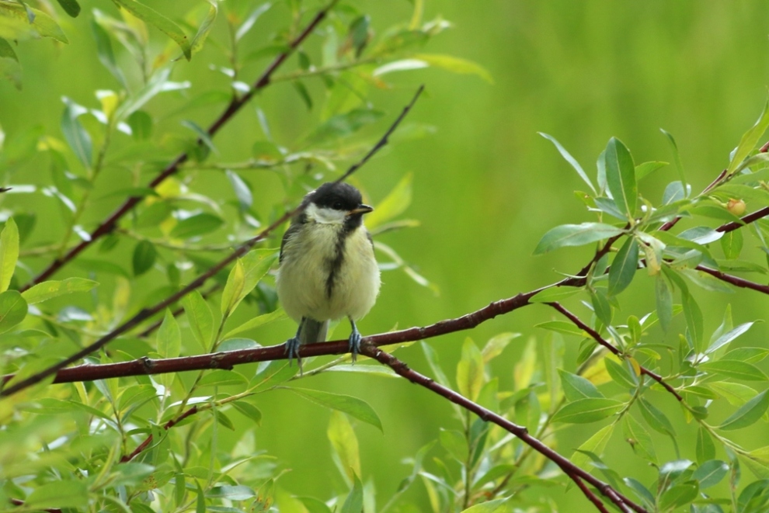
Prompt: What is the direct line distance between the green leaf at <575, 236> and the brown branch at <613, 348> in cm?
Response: About 9.1 centimeters

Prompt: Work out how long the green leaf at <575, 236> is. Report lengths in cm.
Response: About 4.4 centimeters

